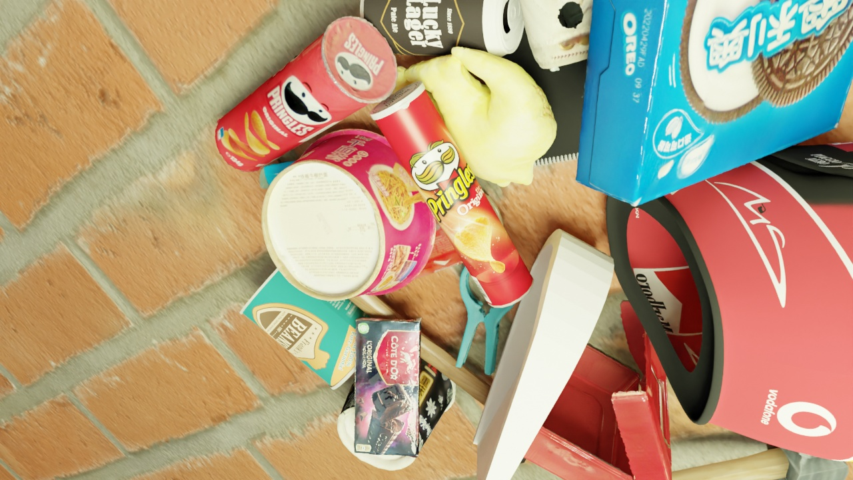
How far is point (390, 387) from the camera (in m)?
0.677
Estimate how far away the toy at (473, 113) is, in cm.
55.3
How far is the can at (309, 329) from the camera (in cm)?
74.2
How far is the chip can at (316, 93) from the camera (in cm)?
58.1
